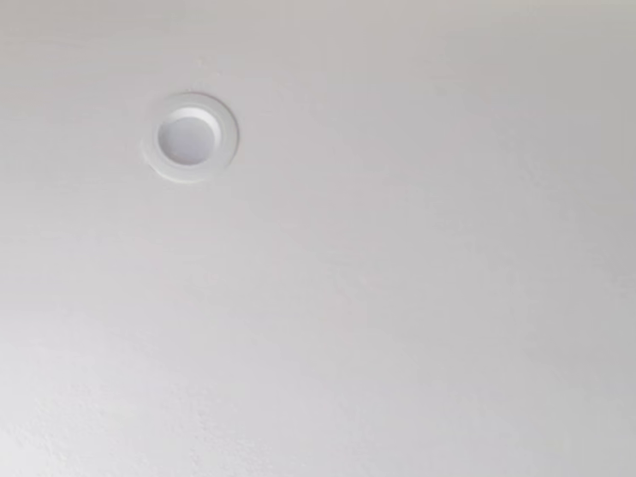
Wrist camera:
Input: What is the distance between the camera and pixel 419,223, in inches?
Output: 45.3 in
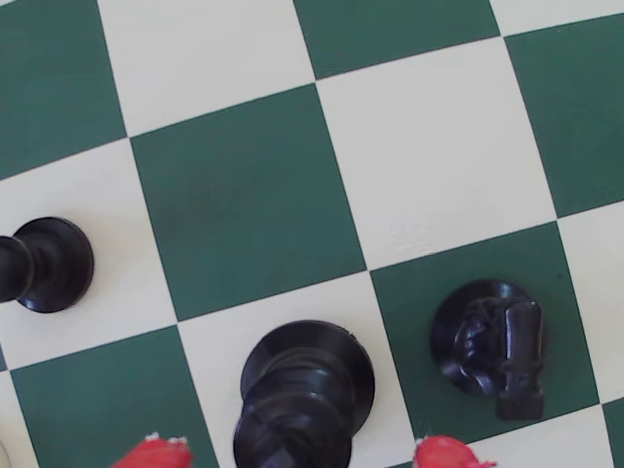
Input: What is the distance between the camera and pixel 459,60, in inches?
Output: 6.5 in
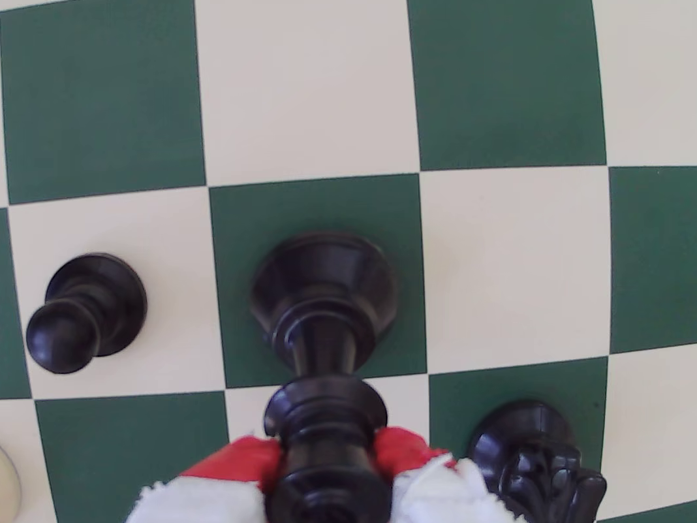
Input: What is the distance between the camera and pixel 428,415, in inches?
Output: 5.9 in
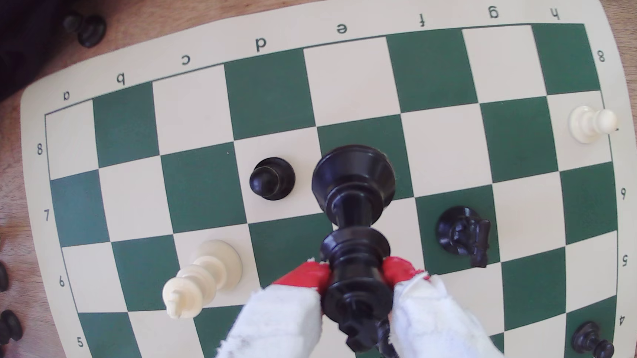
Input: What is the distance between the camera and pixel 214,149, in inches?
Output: 8.0 in
